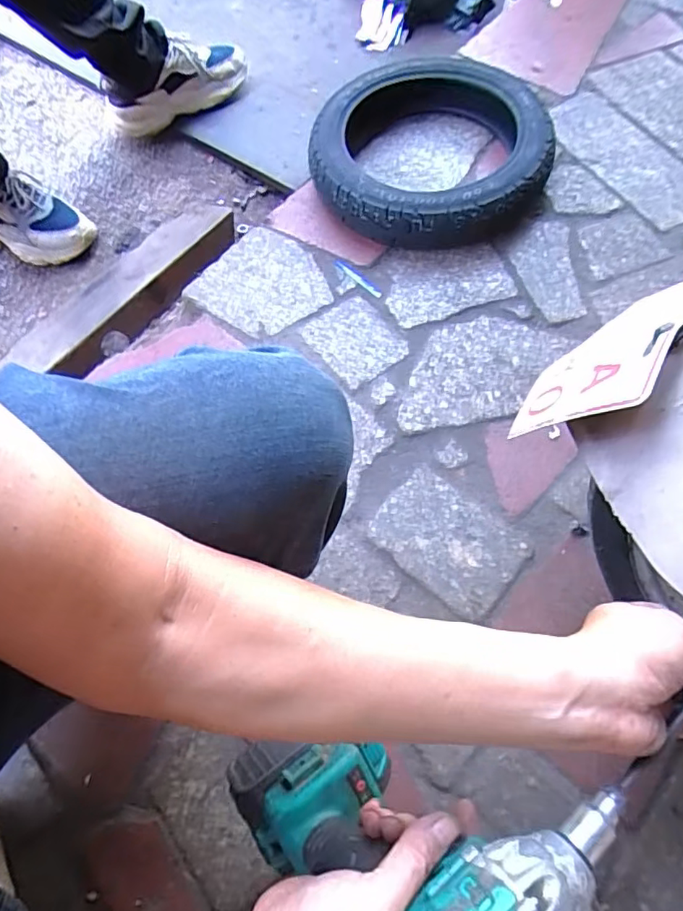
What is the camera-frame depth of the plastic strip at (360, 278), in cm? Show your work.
Opposite edges: (336, 261), (380, 298)
Physical size across the view ≈ 8.1 cm
Size in pixels = √((380 - 336)² + (298 - 261)²) = 57 px
Focal length ≈ 540 px
Distance from the camera = focal length × physical size / size in pixels = 540 × 8.1 / 57 = 76.7 cm
